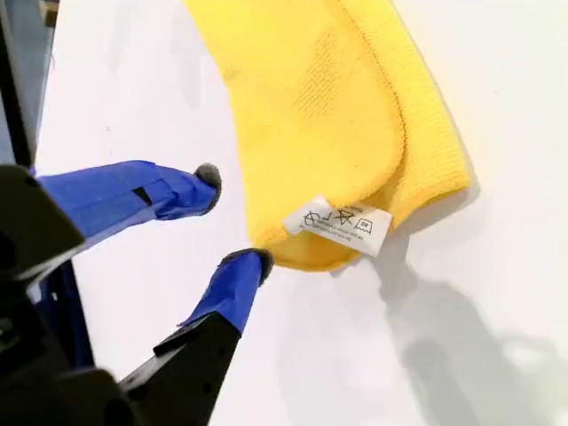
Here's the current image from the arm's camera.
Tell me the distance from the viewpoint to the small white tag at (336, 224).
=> around 6.8 inches
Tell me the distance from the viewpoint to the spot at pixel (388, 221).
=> around 6.5 inches
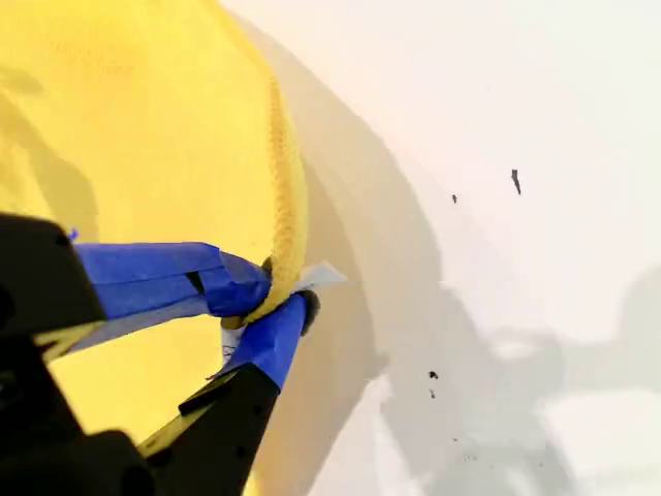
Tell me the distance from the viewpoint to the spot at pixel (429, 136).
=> around 7.1 inches
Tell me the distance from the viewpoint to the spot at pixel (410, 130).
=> around 7.2 inches
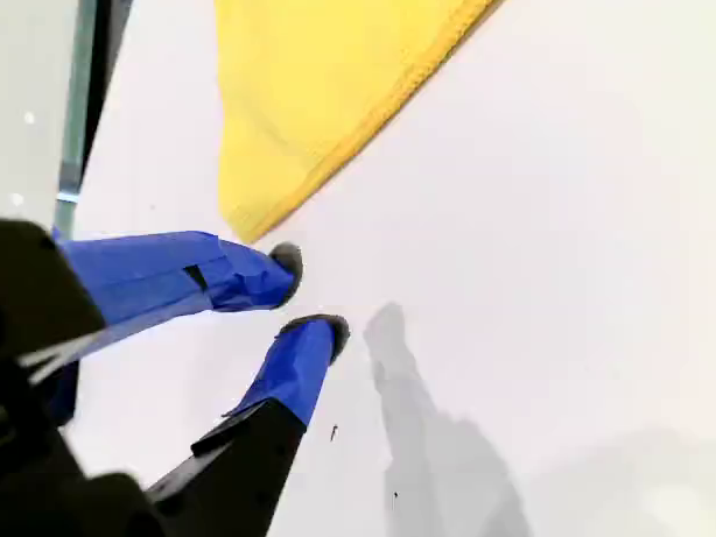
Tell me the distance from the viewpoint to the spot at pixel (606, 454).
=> around 4.0 inches
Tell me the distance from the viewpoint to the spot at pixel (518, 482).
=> around 4.6 inches
